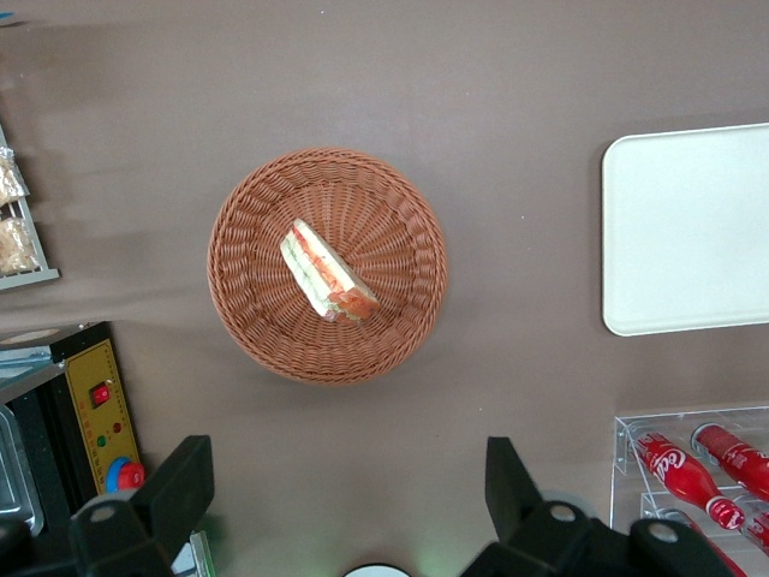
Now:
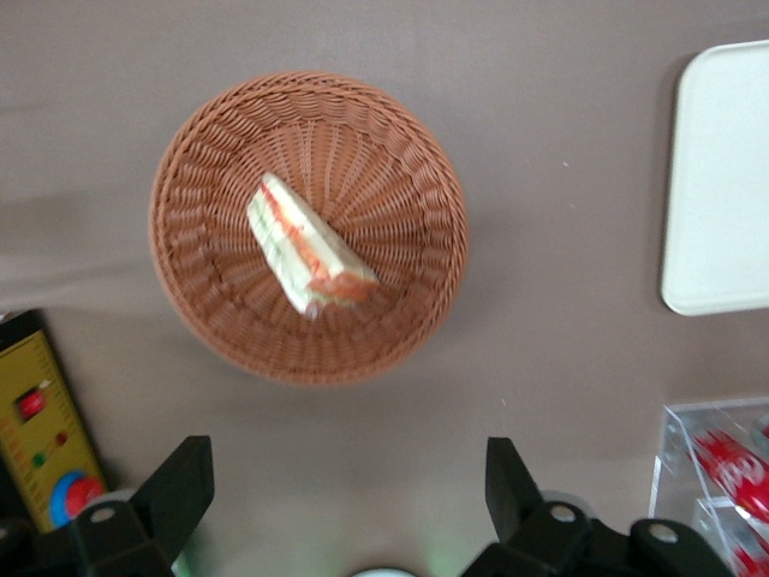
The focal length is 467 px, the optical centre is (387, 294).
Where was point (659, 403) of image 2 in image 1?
[610, 413]
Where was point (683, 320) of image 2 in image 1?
[623, 341]
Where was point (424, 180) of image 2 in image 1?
[415, 226]
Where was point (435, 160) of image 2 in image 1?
[423, 211]
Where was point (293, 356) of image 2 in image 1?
[310, 361]
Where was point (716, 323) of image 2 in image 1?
[650, 345]
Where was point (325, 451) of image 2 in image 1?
[330, 450]
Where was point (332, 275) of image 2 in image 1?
[345, 290]
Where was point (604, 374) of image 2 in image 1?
[563, 386]
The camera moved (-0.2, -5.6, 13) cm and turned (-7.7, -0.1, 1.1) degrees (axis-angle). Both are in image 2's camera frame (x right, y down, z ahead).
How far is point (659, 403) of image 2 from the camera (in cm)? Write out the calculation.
Match in image 1: (610, 413)
Lens distortion: small
With the camera's turn undone = (610, 413) rotated by (7.7, 0.1, -1.1) degrees = (607, 344)
Parallax in y = 344 - 403 = -59 px
Pixels from centre = 344 - 294 = 50 px
Depth = (focal length * move down - pixels from centre * move ahead) / parallax = (467 * (-5.6) - 50 * 13) / (-59) = (-2615.2 - 650) / (-59) = -3265.2 / (-59) = 55.3 cm
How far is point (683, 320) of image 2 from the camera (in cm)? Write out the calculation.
Match in image 1: (623, 341)
Lens distortion: small
With the camera's turn undone = (623, 341) rotated by (7.7, 0.1, -1.1) degrees = (623, 274)
Parallax in x = 623 - 683 = -60 px
Pixels from centre = 623 - 387 = 236 px
Depth = (focal length * move right - pixels from centre * move ahead) / parallax = (467 * (-0.2) - 236 * 13) / (-60) = (-93.4 - 3068) / (-60) = -3161.4 / (-60) = 52.7 cm
